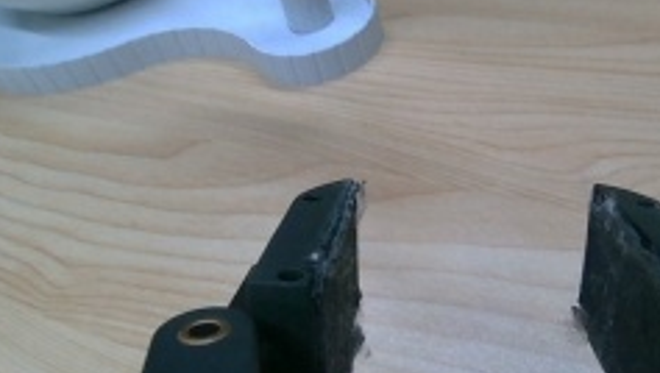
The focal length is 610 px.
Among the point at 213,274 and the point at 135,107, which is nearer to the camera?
the point at 213,274

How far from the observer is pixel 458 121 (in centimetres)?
22.3

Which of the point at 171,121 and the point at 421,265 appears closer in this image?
the point at 421,265

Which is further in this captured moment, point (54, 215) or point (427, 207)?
point (54, 215)

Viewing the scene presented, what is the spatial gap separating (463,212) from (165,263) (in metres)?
0.101

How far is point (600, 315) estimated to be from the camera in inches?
3.83

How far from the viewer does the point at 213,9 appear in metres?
0.297

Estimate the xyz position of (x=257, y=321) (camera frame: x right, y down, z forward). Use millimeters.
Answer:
(-9, 17, 77)

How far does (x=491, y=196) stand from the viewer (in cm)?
19.4

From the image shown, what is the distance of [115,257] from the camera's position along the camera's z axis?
0.722ft

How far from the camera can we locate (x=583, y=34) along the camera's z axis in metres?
0.239

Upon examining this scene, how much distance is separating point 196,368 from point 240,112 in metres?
0.200

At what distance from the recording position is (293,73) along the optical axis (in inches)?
10.15

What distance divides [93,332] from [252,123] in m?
0.098

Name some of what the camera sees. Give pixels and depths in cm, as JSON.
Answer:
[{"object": "white stand", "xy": [168, 45], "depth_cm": 29.5}]

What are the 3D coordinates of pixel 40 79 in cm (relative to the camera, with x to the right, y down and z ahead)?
(-13.0, -4.9, 30.2)

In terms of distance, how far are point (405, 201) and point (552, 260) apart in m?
0.054

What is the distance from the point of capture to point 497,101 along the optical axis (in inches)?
8.84
